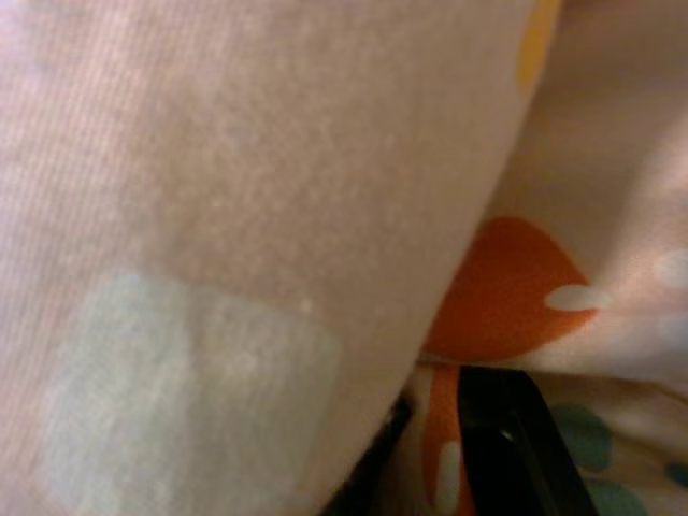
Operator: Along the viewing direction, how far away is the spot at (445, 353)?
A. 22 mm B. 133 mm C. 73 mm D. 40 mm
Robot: C
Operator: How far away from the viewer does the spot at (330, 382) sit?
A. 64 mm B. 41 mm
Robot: A
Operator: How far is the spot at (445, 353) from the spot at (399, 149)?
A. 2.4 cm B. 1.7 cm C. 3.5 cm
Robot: C
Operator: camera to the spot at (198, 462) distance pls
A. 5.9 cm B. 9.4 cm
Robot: A
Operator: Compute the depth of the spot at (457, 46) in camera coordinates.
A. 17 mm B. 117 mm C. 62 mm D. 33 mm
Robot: C
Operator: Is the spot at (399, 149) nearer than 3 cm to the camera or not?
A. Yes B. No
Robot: B
